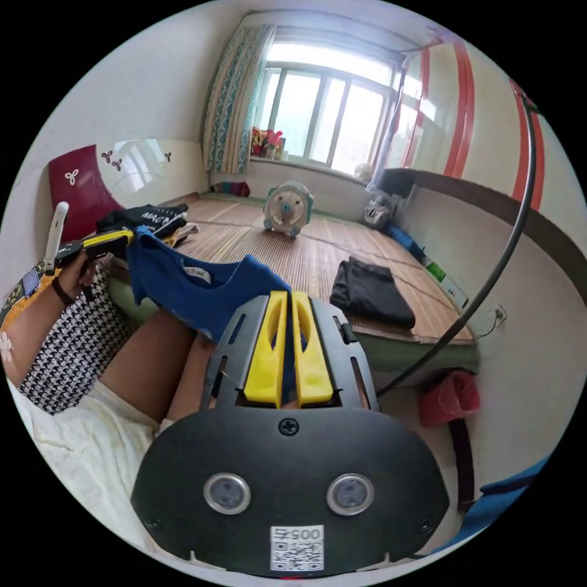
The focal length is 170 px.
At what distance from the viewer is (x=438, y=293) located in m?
0.93

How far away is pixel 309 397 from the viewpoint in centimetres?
6.0

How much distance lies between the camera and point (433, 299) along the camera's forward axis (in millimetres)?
841

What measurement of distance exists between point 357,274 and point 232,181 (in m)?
2.02

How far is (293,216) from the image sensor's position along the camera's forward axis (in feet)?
3.46

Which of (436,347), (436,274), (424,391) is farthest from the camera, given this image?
(436,274)

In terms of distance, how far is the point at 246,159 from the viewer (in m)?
1.58

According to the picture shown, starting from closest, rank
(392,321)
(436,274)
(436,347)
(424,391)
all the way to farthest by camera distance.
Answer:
(436,347) → (392,321) → (424,391) → (436,274)

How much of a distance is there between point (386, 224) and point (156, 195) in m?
2.43

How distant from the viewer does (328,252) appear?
100.6 cm

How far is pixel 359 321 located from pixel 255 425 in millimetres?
614

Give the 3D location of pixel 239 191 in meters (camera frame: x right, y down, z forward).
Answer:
(-0.707, -1.329, 1.860)

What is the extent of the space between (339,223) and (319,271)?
1119 mm

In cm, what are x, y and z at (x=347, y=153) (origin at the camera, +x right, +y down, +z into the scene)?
(68.5, -188.7, 173.0)

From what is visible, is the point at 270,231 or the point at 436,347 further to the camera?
the point at 270,231

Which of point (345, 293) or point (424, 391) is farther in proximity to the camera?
point (424, 391)

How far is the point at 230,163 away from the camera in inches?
62.40

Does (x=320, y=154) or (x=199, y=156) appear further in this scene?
(x=320, y=154)

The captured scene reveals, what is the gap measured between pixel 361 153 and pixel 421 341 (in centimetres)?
240.2

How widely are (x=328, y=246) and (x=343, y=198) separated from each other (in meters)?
1.24

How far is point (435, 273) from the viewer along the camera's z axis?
4.208 feet

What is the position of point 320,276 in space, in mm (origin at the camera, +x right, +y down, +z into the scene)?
(118, -95, 797)

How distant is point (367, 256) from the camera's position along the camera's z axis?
1.10m
